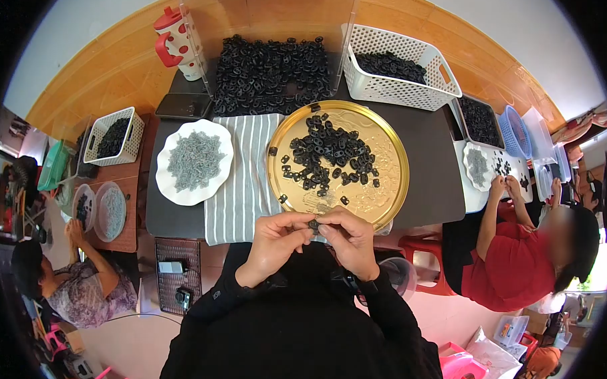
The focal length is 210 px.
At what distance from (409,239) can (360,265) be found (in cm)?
95.1

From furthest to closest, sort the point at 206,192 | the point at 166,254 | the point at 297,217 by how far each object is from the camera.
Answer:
1. the point at 166,254
2. the point at 206,192
3. the point at 297,217

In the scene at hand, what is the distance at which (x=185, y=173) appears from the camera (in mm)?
382

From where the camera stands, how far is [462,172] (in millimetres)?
555

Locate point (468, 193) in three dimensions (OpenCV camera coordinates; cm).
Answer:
(57.2, 0.9, 54.0)

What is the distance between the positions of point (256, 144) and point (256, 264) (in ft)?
0.81

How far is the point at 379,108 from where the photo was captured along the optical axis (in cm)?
52.7

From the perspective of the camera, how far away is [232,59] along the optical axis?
400mm

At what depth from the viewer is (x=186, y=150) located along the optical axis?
1.253 feet

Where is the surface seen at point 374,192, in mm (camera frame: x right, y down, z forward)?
(145, 5, 404)

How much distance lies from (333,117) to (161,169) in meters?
0.40

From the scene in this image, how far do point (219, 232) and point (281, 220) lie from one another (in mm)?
159

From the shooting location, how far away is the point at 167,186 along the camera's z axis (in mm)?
370

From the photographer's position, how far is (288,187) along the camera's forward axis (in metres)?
0.40

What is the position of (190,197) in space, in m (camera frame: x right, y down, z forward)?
(-0.228, 0.014, 0.372)

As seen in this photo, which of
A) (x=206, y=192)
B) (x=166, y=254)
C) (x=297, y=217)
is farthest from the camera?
(x=166, y=254)

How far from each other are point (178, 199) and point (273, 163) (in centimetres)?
21.3

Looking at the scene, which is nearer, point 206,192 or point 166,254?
point 206,192

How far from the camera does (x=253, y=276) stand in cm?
27.8

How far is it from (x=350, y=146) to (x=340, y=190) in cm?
9.4

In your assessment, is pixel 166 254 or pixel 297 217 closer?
pixel 297 217

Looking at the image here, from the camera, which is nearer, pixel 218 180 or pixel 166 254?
pixel 218 180

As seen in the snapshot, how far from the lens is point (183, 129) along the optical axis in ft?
1.30
